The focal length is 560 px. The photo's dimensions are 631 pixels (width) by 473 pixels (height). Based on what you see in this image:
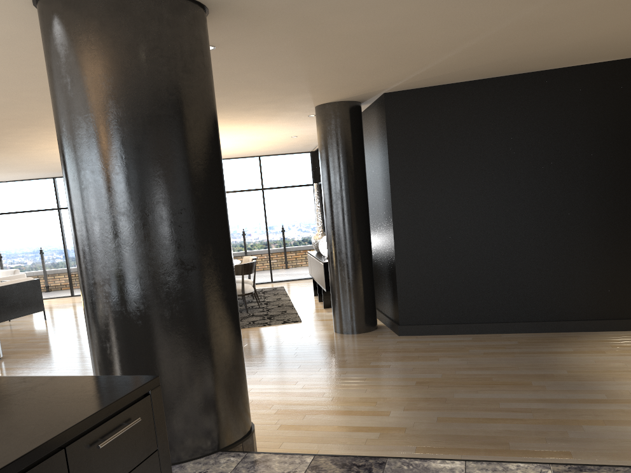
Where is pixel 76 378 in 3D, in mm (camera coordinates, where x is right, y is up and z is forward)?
(-818, -486, 1884)

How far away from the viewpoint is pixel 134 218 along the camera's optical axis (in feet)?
9.69

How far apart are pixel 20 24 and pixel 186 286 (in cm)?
176

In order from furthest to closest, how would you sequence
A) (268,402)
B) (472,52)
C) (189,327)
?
(472,52), (268,402), (189,327)

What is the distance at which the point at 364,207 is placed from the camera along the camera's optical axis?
6.76 meters

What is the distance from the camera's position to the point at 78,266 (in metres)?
3.03

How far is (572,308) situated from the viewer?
596 cm

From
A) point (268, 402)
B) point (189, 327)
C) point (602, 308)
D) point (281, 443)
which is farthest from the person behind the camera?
point (602, 308)

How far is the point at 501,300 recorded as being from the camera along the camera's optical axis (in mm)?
6149

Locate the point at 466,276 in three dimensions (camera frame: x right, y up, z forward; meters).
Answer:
(1.68, -0.45, 6.23)

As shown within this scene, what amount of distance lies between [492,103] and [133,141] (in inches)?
168

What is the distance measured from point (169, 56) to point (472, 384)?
3.37m

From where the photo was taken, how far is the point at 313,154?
1217 cm

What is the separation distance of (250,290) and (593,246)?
5007mm

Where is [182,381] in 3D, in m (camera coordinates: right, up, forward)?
(-0.74, -0.80, 3.05)

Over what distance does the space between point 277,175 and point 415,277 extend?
6.40 m

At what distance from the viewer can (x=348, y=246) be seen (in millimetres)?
6695

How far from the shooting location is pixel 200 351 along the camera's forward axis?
3.11 meters

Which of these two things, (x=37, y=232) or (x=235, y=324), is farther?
(x=37, y=232)

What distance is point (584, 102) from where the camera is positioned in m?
5.81

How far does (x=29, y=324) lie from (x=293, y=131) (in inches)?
221

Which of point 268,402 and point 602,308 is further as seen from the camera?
point 602,308

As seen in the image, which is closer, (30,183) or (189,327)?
(189,327)
